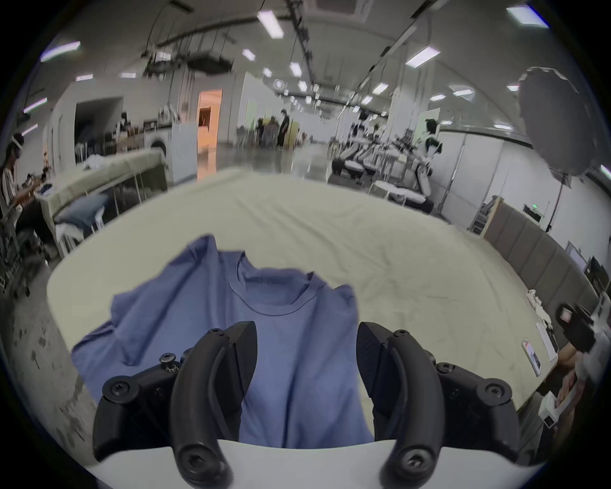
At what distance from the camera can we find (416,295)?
352 millimetres

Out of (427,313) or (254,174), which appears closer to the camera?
(427,313)

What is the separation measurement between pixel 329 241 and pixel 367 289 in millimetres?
174

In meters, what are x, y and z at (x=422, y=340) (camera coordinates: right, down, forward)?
(0.210, 0.171, 0.253)

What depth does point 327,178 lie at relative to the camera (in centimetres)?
354.5

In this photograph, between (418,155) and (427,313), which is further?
(418,155)

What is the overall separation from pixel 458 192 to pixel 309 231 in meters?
3.541

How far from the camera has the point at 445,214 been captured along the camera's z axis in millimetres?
2817

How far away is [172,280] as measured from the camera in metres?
0.249

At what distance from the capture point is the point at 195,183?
0.688 meters

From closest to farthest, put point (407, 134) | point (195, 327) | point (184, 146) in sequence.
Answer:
1. point (195, 327)
2. point (184, 146)
3. point (407, 134)

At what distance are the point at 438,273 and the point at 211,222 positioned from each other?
679 mm

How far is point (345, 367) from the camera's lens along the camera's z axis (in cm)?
19.7

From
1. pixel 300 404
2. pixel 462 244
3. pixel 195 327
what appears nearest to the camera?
pixel 300 404

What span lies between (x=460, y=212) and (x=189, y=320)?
366.6 centimetres

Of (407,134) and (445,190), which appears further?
(407,134)

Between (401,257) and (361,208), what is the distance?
365 millimetres

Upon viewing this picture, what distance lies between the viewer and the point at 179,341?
7.15 inches

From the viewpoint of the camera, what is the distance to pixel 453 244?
27.55 inches

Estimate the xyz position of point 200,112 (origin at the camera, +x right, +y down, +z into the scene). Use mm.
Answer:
(-4300, -5413, 5204)

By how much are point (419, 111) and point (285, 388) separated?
274.94 inches

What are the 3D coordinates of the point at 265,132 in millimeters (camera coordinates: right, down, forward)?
(-1498, -4239, 5858)

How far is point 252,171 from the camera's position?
0.977 meters
